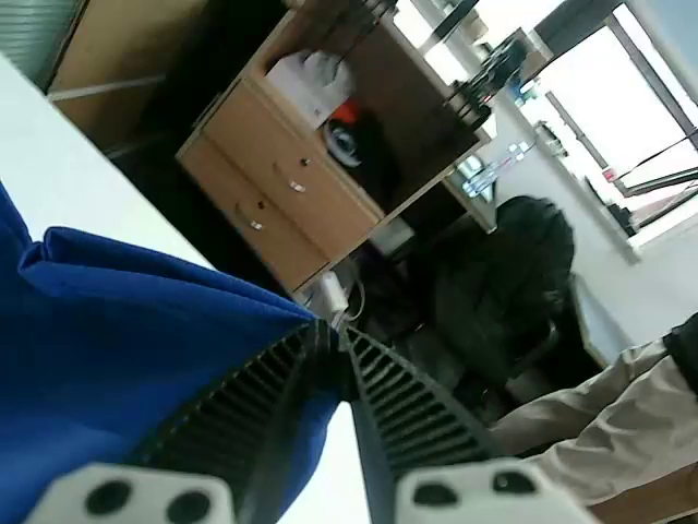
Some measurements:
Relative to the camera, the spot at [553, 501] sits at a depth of 0.07 m.
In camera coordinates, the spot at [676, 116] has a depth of 2.47 m.
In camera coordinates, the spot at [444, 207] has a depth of 2.24 m.
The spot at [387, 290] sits 2.28 m from the camera.
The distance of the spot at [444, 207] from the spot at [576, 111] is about 1.03 m.
